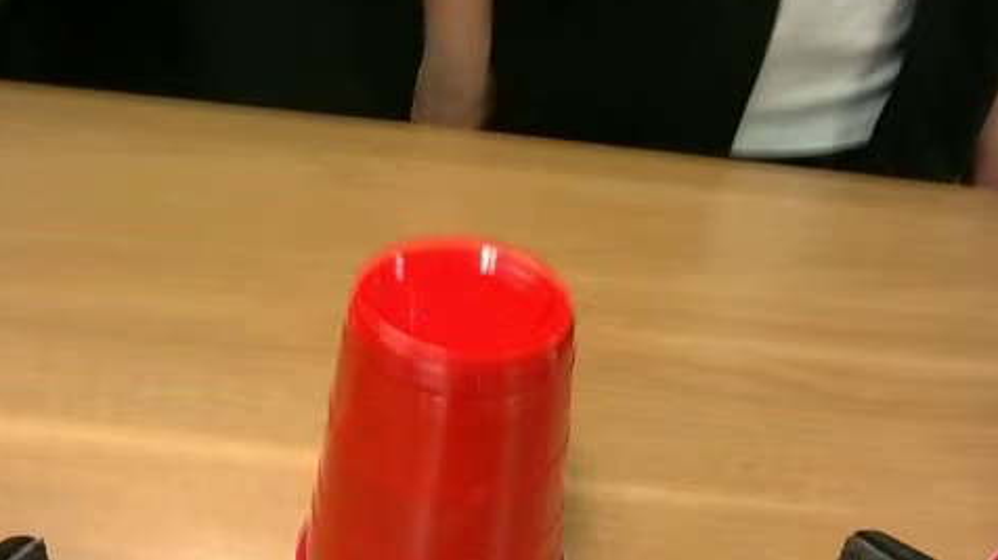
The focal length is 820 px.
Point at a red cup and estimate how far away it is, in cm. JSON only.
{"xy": [426, 558], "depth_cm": 22.8}
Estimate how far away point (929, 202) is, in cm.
58.8
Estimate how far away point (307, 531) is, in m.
0.287
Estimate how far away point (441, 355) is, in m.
0.204
